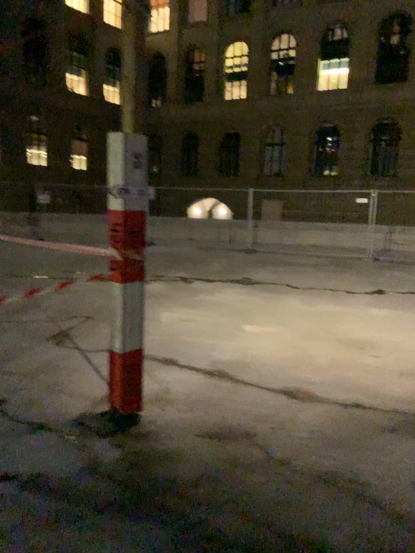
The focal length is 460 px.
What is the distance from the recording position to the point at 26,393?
3826 mm

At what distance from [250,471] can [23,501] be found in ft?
4.13

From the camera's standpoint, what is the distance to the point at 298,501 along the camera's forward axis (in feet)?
8.05

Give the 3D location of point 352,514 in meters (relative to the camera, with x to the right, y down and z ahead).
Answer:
(0.74, 1.24, 2.36)

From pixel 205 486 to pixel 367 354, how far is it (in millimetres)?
2749

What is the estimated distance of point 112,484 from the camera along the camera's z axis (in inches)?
102

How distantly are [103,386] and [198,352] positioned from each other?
1.26 meters

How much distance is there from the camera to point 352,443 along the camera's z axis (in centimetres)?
312

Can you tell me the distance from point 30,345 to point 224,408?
2.45 meters

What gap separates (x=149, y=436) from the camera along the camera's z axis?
313 centimetres

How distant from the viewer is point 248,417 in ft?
11.4

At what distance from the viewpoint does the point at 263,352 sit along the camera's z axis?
191 inches

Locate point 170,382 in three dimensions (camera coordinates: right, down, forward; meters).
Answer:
(-0.32, 0.99, 4.11)

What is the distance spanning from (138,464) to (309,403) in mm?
1576

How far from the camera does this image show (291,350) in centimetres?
491

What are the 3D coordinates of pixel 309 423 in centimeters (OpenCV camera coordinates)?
(75, 112, 340)

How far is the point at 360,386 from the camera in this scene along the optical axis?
4.06 meters
